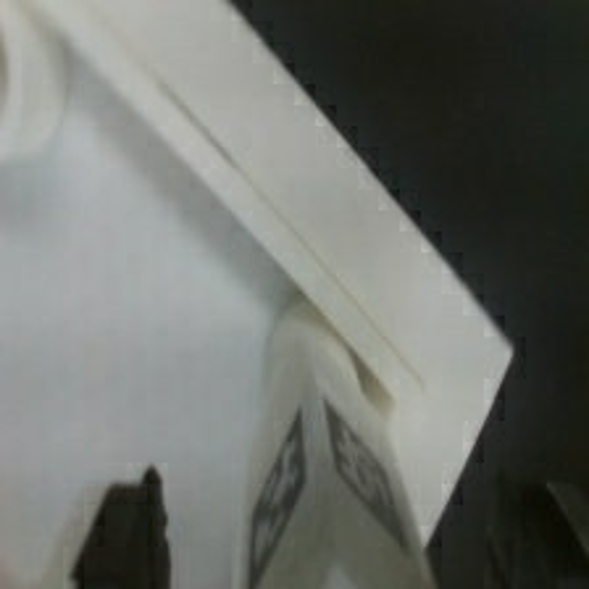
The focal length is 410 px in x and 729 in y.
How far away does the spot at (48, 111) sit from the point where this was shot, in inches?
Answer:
I'd estimate 5.2 in.
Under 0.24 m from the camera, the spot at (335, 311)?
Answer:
Yes.
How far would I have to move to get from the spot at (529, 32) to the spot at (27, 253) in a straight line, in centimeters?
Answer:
They're about 17.9 cm apart.
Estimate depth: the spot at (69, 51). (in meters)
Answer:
Close to 0.136 m.
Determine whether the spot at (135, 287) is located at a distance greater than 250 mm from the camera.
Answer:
No.
